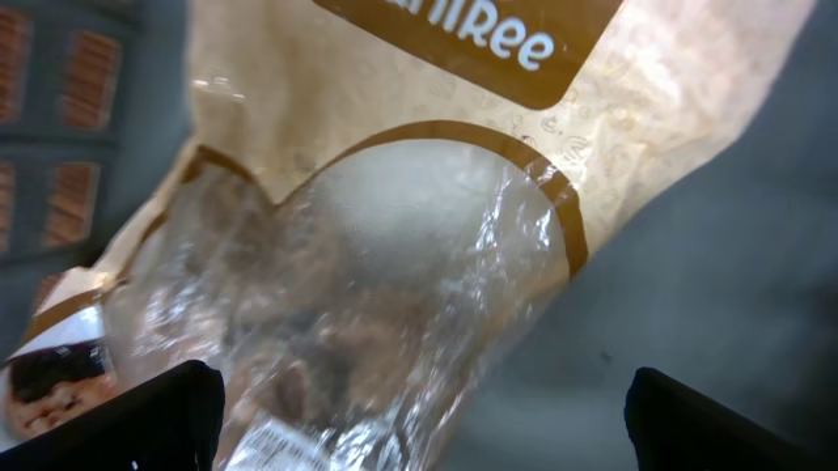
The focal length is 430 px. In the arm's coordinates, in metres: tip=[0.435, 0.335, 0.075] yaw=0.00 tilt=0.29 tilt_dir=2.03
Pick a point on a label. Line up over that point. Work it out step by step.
Label: pixel (275, 449)
Spot straight below the gripper: (429, 337)
Error right in the picture ≈ -0.040 m
Error up in the picture ≈ -0.029 m
Picture right, in the arm's axes = (cos(yaw), sin(yaw)) = (cos(0.00), sin(0.00)) = (1.000, 0.000)
Picture up, in the arm's axes = (-sin(yaw), cos(yaw)) = (0.000, 1.000)
Move = error right × picture right + error up × picture up = -0.040 × (1.000, 0.000) + (-0.029) × (0.000, 1.000) = (-0.040, -0.029) m
Target = tip + move = (0.435, 0.335) + (-0.040, -0.029) = (0.395, 0.306) m
Length of the move = √((-0.040)² + (-0.029)²) = 0.049 m
Lined up before the move (within 0.02 m)? 0.049 ≥ 0.02, so no
